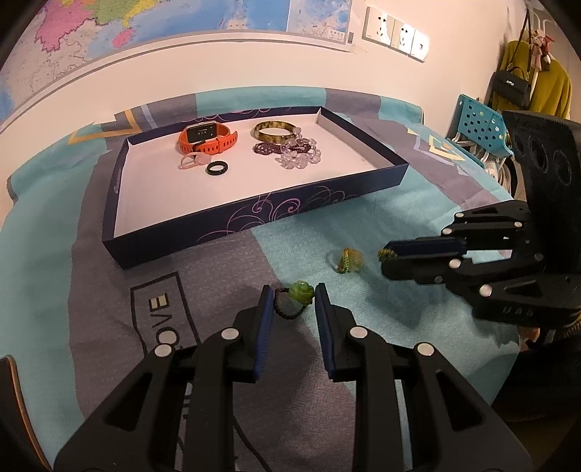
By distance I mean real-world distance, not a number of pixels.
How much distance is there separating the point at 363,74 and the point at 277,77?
213mm

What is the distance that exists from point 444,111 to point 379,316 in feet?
2.845

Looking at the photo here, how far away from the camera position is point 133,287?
12.3cm

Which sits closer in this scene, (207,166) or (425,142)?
(207,166)

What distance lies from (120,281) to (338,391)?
0.161m

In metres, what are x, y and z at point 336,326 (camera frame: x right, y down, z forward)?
(0.018, 0.037, 0.083)

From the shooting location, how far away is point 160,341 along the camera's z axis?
0.342 feet

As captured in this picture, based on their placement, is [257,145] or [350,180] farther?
[257,145]

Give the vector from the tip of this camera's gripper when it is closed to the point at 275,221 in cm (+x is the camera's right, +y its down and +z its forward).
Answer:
(-1.4, -4.5, 5.0)

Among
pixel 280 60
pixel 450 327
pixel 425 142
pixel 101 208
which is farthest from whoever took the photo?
pixel 425 142

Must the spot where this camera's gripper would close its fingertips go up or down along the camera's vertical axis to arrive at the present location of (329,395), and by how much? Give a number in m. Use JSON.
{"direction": "down", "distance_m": 0.055}

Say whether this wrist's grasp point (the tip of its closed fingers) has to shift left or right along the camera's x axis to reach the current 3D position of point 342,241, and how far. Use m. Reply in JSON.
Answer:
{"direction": "right", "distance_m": 0.040}

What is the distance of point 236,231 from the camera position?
6.54 inches

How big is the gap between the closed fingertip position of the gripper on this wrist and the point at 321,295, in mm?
27

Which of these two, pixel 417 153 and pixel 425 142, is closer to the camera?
pixel 417 153

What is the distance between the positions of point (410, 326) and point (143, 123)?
0.426 metres

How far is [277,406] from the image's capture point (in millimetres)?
92

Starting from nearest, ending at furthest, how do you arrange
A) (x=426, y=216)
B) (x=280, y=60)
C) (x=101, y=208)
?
(x=101, y=208), (x=426, y=216), (x=280, y=60)

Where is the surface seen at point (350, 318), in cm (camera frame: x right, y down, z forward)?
(2.5, 3.7, 9.0)

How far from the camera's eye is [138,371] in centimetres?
5.1

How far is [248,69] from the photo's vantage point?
1.004 feet

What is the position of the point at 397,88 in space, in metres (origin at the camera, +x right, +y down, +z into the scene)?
(0.282, -0.393, 0.457)

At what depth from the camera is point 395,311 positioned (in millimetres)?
138

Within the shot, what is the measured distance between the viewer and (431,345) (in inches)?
2.53

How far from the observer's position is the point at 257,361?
0.070 metres

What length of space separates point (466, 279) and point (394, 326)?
0.193 ft

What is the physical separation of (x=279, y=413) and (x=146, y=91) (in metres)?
0.428
